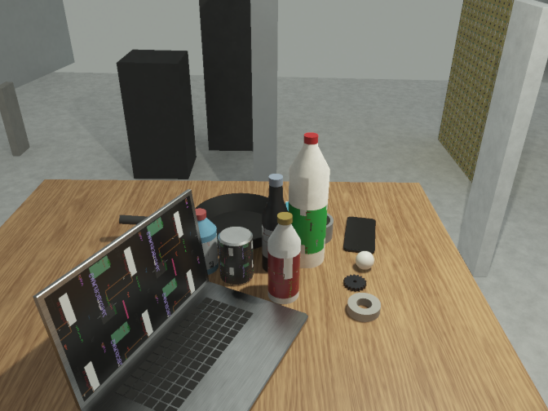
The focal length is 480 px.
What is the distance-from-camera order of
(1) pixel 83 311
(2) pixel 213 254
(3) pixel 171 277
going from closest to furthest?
(1) pixel 83 311
(3) pixel 171 277
(2) pixel 213 254

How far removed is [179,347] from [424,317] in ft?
1.594

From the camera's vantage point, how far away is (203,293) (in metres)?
1.025

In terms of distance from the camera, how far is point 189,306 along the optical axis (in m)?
0.990

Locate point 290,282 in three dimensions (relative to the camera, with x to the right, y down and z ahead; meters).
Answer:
(0.035, 0.158, 0.987)

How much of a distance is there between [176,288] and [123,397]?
225mm

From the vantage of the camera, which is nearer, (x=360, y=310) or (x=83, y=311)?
(x=83, y=311)

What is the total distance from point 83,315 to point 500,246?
2.295m

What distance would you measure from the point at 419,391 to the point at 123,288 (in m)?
0.532

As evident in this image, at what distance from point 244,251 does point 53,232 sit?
1.778 feet

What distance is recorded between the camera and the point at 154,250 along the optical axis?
0.888m

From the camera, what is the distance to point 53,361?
88.3cm

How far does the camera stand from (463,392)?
81.1 cm

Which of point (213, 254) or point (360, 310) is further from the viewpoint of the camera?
point (213, 254)

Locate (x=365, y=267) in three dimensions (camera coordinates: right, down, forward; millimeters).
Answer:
(209, 141, 1093)

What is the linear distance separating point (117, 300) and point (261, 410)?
29.8 centimetres

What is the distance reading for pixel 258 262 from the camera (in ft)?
3.740

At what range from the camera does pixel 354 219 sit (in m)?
1.293

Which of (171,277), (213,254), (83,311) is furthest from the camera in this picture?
(213,254)

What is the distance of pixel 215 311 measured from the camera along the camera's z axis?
97.5 cm

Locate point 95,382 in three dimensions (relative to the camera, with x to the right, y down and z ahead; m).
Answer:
(-0.287, 0.286, 0.799)

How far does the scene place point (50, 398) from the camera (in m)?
0.815
